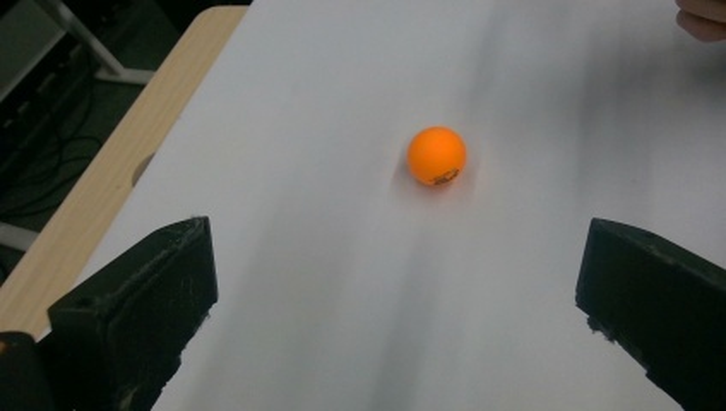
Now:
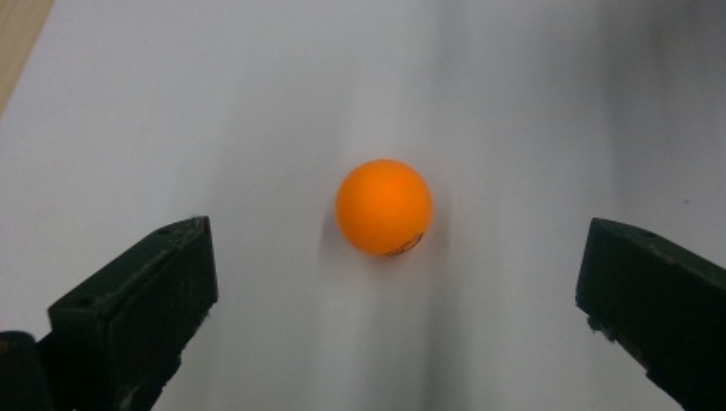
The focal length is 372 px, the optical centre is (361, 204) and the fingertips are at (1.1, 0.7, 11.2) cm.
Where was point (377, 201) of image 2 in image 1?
[430, 149]
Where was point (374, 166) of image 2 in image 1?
[432, 130]
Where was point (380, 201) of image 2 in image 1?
[432, 149]
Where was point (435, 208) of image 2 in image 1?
[468, 157]
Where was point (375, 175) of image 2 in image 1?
[432, 133]
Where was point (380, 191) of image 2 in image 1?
[434, 141]
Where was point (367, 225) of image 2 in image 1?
[423, 163]
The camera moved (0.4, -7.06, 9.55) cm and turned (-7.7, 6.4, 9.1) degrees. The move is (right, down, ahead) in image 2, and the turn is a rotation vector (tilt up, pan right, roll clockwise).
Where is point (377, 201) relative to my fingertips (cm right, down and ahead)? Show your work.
Match in image 1: (430, 149)
Lens distortion: small
Without the rotation = (430, 149) rotated by (7.7, -6.4, -9.1) degrees = (376, 91)
Parallax in y = 91 - 201 = -110 px
Pixels from centre = 91 - 204 = -113 px
Depth = (focal length × move down - pixels from centre × move ahead) / parallax = (372 × (-7.06) - (-113) × 9.55) / (-110) = (-2626.32 - (-1079.15)) / (-110) = -1547.17 / (-110) = 14.1 cm
Right of the camera = (x - centre x) × depth / focal length = (377 - 361) × 14.1 / 372 = 0.6 cm
Down from the camera = (y - centre y) × depth / focal length = (201 - 204) × 14.1 / 372 = -0.1 cm
Offset = (right, down, depth) - fingertips = (0.6, -0.1, 14.1) - (1.1, 0.7, 11.2) = (-0.5, -0.8, 2.9) cm
Would the fingertips close on that exact spot? no
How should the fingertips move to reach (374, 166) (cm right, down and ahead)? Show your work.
Match in image 1: (432, 130)
Lens distortion: small
Without the rotation = (432, 130) rotated by (7.7, -6.4, -9.1) degrees = (375, 70)
Parallax in y = 70 - 166 = -96 px
Pixels from centre = 70 - 204 = -134 px
Depth = (focal length × move down - pixels from centre × move ahead) / parallax = (372 × (-7.06) - (-134) × 9.55) / (-96) = (-2626.32 - (-1279.7)) / (-96) = -1346.62 / (-96) = 14.0 cm
Right of the camera = (x - centre x) × depth / focal length = (374 - 361) × 14.0 / 372 = 0.5 cm
Down from the camera = (y - centre y) × depth / focal length = (166 - 204) × 14.0 / 372 = -1.4 cm
Offset = (right, down, depth) - fingertips = (0.5, -1.4, 14.0) - (1.1, 0.7, 11.2) = (-0.6, -2.1, 2.8) cm
Would the fingertips close on that exact spot? no
